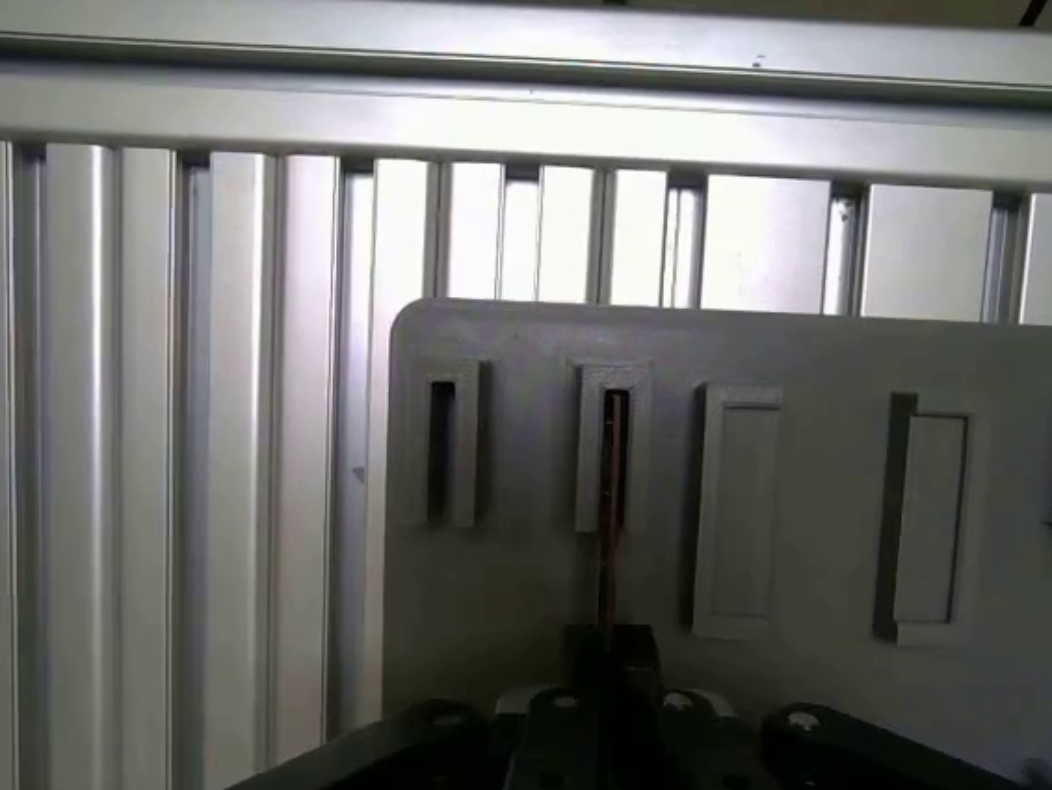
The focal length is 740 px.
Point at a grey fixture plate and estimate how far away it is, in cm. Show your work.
Pixel: (984, 642)
Opposite edges: (759, 713), (778, 314)
Size in the image = √((778 − 759)² + (713 − 314)²) = 399 px
Physical size ≈ 9.6 cm
Distance = focal length × physical size / size in the image = 740 × 9.6 / 399 = 17.8 cm
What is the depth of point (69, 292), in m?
0.178
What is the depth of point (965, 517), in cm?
16.6
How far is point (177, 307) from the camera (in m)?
0.180
